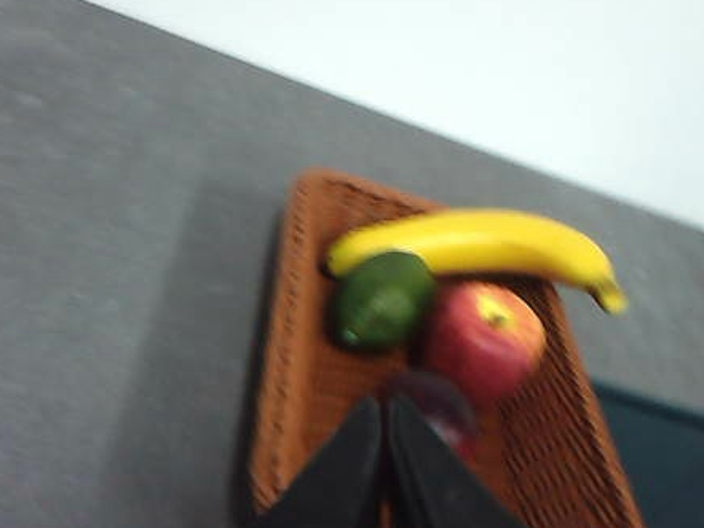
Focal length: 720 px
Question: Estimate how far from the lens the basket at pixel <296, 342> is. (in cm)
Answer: 36.7 centimetres

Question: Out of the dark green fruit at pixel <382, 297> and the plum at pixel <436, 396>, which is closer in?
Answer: The plum

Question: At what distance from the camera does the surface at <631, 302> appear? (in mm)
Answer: 662 millimetres

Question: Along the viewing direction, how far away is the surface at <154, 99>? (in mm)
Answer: 619 millimetres

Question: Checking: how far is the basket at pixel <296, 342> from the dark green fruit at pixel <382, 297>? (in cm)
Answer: 7.6 centimetres

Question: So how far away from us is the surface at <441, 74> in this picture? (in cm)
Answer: 75.3 centimetres

